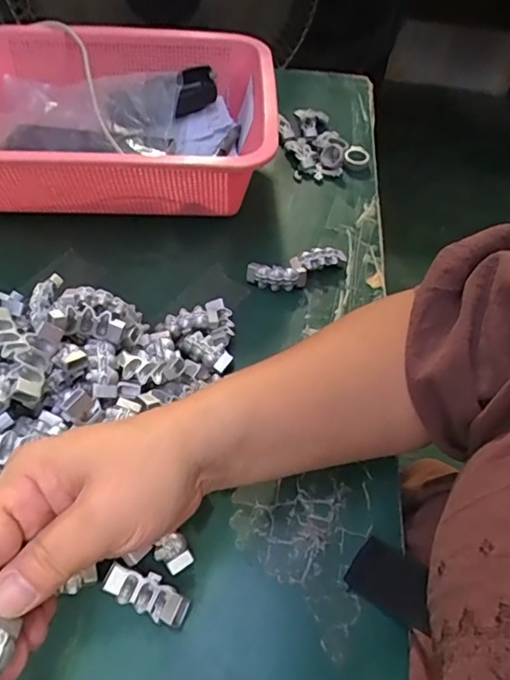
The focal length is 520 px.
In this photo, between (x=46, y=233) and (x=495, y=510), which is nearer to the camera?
(x=495, y=510)

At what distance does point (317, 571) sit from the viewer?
305 mm

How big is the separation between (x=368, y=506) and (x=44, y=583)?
0.650 ft

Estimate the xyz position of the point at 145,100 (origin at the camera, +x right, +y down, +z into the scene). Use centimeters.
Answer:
(-10.1, -22.2, 48.7)

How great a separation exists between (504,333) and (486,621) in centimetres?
13.9

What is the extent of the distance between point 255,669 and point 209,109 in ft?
1.58

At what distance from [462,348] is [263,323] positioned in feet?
0.55

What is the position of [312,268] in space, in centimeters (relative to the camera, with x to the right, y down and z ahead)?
(4.9, -6.1, 44.6)

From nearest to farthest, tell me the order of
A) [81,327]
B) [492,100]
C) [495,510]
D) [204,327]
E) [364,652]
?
[495,510] < [364,652] < [81,327] < [204,327] < [492,100]

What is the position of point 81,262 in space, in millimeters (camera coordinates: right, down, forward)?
(-148, -66, 449)

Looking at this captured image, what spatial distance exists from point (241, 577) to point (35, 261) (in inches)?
12.09

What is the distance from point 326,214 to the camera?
1.645ft

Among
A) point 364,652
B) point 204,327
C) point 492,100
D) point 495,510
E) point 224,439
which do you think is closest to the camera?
point 495,510

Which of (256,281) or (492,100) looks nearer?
(256,281)

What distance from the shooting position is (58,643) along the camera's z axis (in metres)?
0.28

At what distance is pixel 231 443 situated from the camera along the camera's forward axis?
0.817ft

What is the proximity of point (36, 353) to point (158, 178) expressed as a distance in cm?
18.7

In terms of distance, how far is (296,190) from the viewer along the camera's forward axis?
52.1 centimetres

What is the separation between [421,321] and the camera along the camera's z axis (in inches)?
12.00

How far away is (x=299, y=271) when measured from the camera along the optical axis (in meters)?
0.44

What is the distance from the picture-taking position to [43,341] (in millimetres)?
309

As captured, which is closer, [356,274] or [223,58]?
[356,274]

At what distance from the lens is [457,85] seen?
2.12 metres
